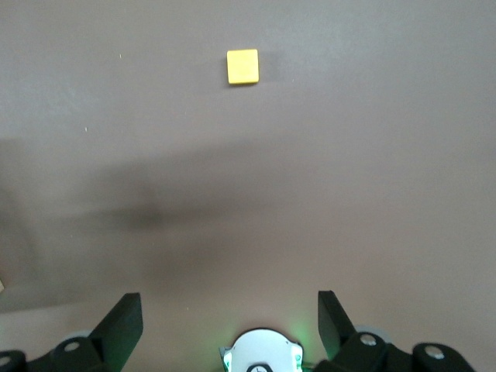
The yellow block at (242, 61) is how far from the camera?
It's about 487 millimeters away.

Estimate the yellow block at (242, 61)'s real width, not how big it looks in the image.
The yellow block at (242, 61): about 48 millimeters.

